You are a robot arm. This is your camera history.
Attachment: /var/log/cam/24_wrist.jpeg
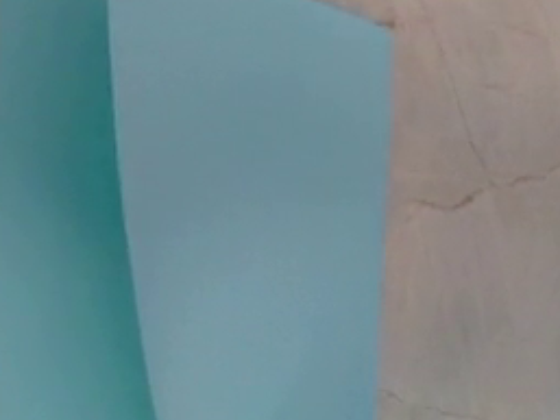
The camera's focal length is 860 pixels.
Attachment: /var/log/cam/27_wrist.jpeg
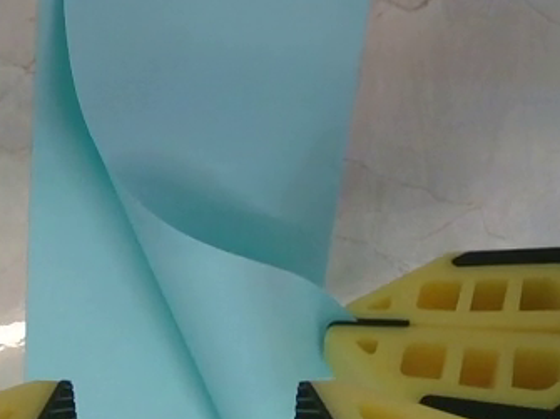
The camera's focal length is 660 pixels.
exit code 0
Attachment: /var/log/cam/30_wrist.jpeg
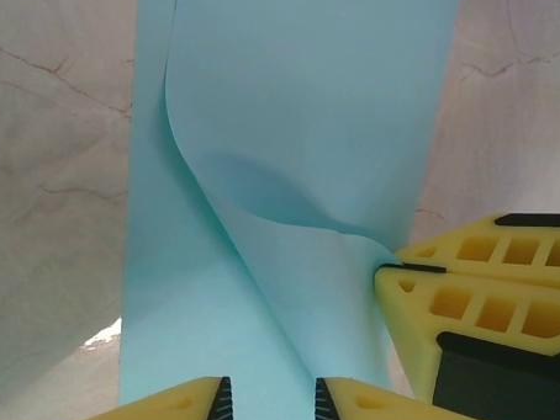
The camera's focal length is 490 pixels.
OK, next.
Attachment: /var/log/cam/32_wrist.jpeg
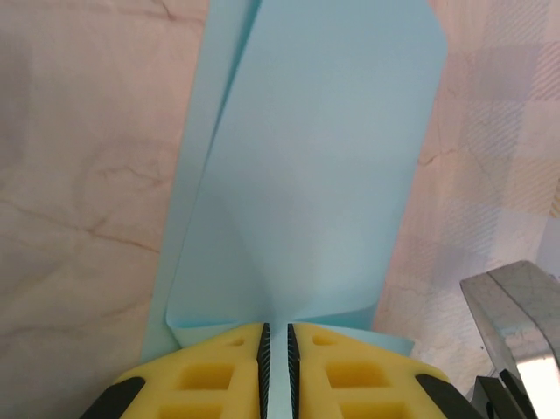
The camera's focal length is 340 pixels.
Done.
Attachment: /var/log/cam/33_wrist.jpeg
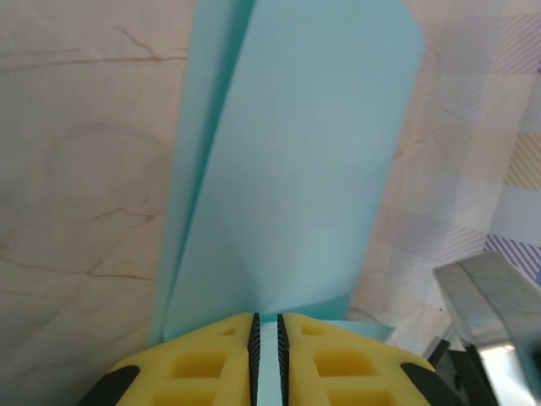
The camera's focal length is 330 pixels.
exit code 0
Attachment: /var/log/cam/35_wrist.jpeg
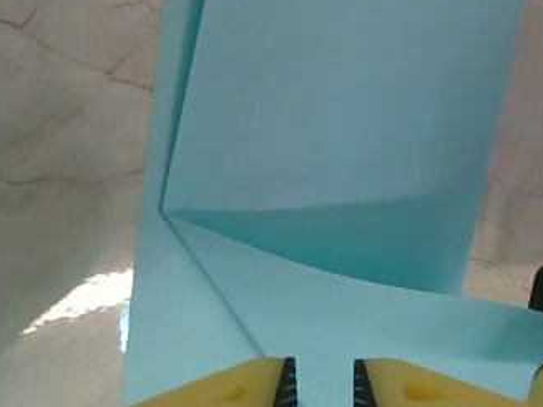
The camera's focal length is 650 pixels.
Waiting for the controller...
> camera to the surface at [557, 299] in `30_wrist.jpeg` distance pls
11.5 cm.
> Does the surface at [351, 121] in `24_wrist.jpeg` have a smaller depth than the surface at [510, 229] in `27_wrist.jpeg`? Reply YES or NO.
YES.
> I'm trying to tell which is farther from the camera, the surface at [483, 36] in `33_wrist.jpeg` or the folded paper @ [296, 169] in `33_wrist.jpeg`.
The surface at [483, 36] in `33_wrist.jpeg`.
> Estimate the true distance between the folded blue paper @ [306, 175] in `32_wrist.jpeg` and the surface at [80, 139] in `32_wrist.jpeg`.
5.2 cm.
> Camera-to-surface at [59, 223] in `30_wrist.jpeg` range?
9.4 cm.
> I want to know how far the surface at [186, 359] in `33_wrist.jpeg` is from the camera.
6.9 cm.
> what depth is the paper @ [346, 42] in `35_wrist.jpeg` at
12.9 cm.
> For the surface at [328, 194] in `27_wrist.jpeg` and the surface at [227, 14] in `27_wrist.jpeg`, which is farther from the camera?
The surface at [328, 194] in `27_wrist.jpeg`.
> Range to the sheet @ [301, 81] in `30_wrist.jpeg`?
12.3 cm.
